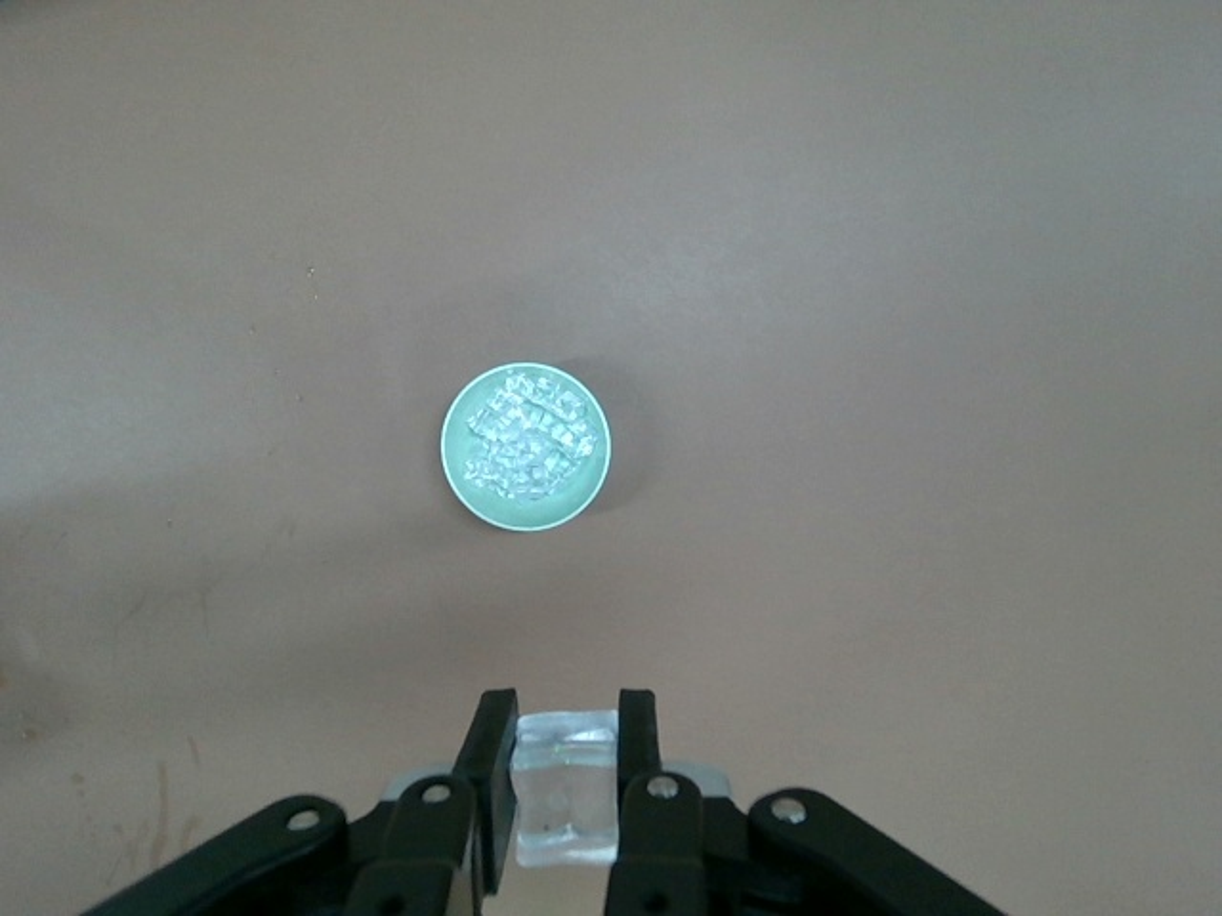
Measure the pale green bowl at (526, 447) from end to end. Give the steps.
Physical size ≈ 13.5 cm
Opposite edges: (440, 447), (610, 447)
Size in pixels = 610 - 440 = 170 px
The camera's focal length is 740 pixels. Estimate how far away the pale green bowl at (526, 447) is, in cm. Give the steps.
Distance = focal length × physical size / size in pixels = 740 × 13.5 / 170 = 58.8 cm
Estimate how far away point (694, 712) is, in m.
0.668
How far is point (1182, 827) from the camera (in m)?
0.696
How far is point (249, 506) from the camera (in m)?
0.635
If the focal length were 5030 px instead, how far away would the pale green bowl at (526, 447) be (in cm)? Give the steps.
Distance = focal length × physical size / size in pixels = 5030 × 13.5 / 170 = 399.4 cm
